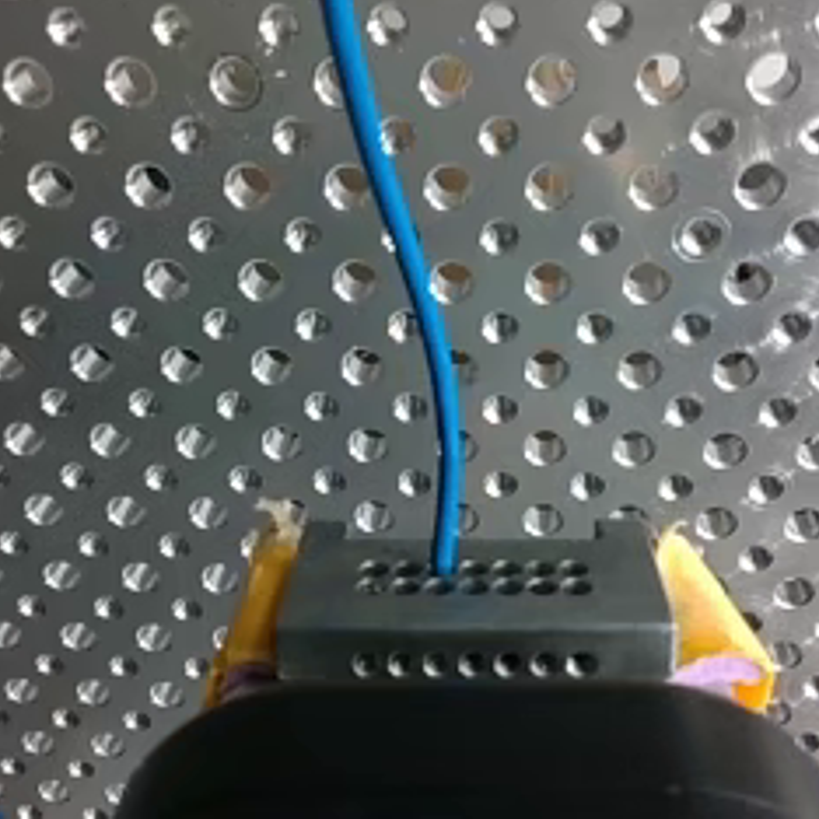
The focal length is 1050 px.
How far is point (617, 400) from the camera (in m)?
0.23
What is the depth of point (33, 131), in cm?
20.8
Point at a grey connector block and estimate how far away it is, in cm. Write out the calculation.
Position in the image: (547, 614)
Edges: (285, 602), (666, 602)
Size in pixels = 666 - 285 = 381 px
True size ~ 4.3 cm
Distance = focal length * true size / size in pixels = 1050 * 4.3 / 381 = 11.9 cm
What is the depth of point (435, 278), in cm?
22.0
